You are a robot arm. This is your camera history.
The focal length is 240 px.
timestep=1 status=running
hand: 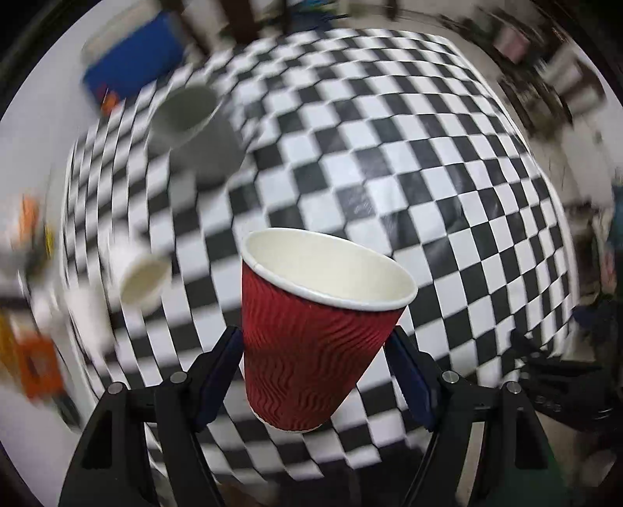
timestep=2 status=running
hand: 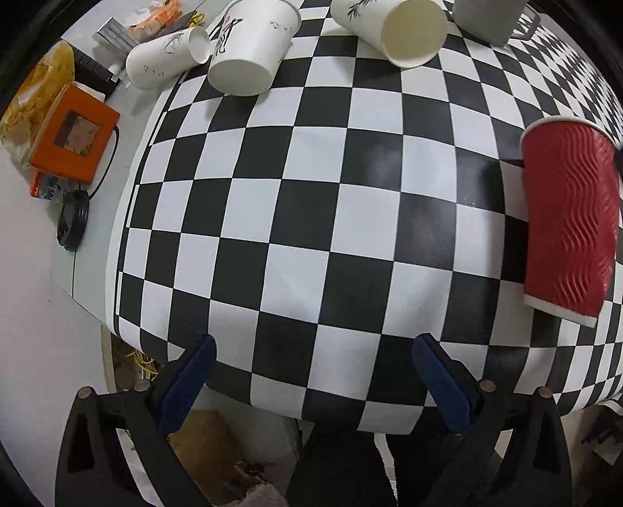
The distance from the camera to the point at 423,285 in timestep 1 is 248 mm.
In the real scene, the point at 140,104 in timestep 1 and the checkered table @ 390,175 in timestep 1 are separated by 461 mm, point to point.
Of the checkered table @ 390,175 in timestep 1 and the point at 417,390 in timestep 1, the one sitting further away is the checkered table @ 390,175 in timestep 1.
